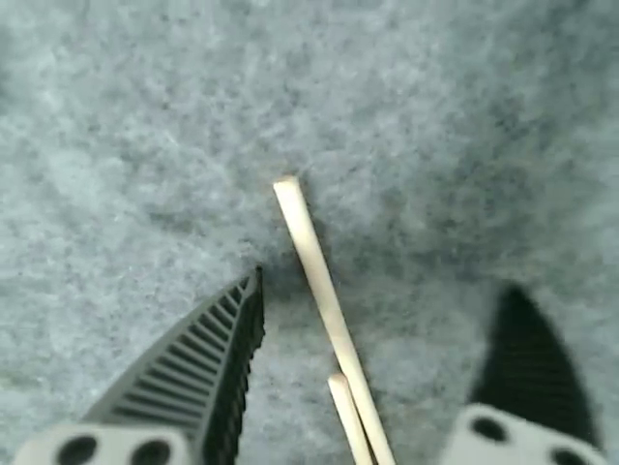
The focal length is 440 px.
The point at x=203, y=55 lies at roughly 0.085 m from the camera.
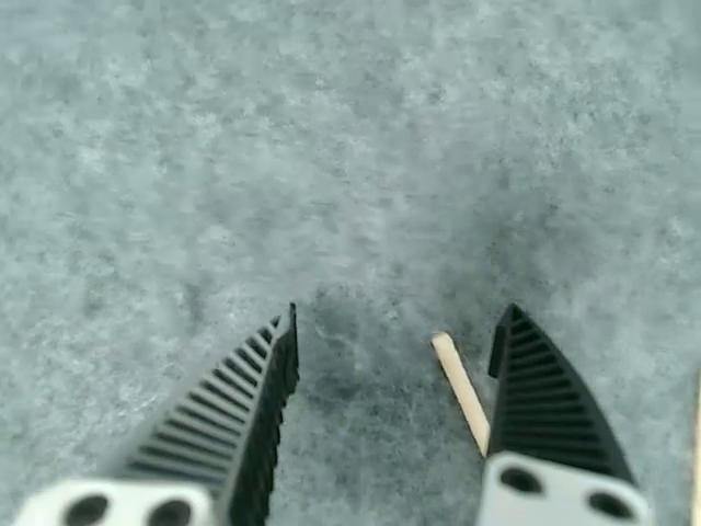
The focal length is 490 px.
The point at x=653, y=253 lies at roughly 0.162 m from the camera.
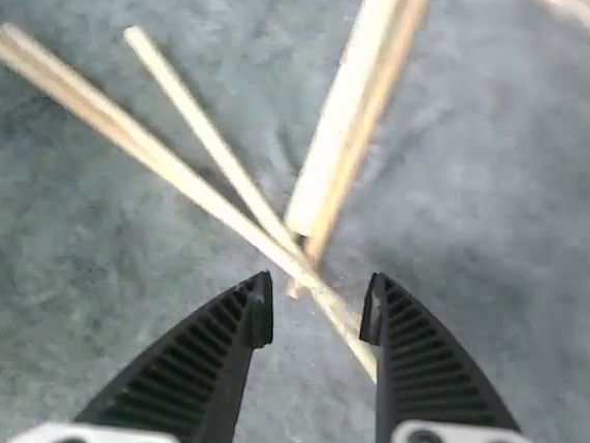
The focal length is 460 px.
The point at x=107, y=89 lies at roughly 0.192 m from the camera.
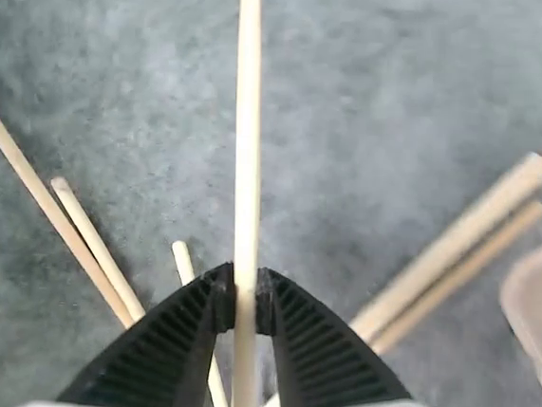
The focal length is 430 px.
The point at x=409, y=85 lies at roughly 0.182 m from the camera.
